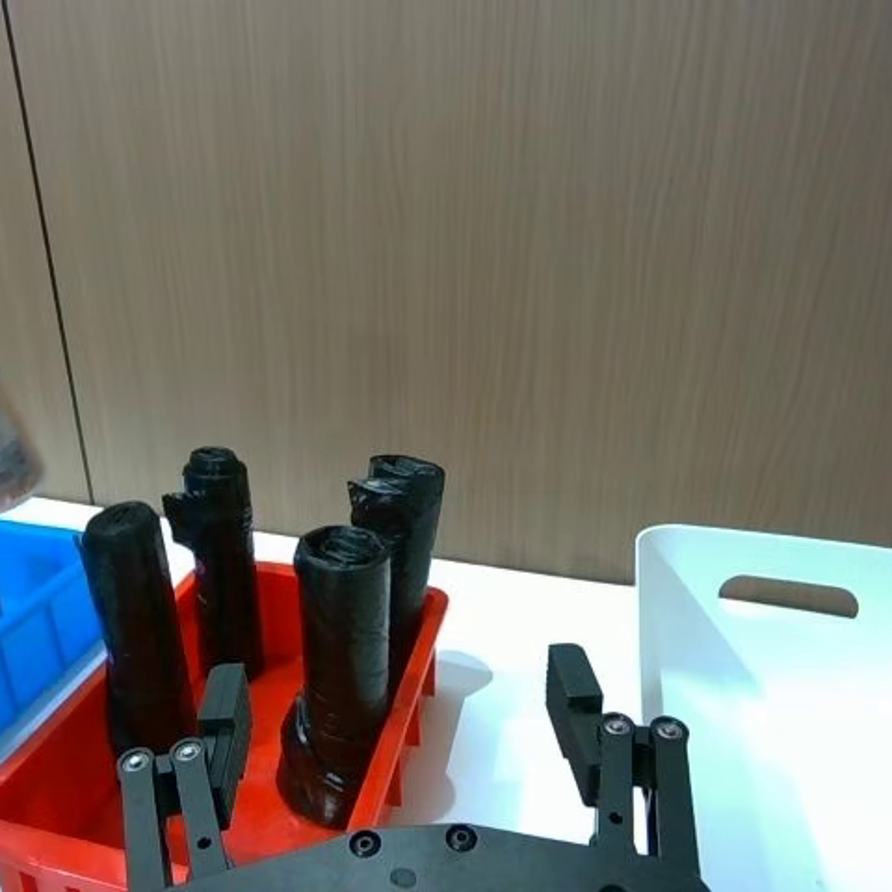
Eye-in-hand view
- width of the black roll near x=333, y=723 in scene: 4.1 cm
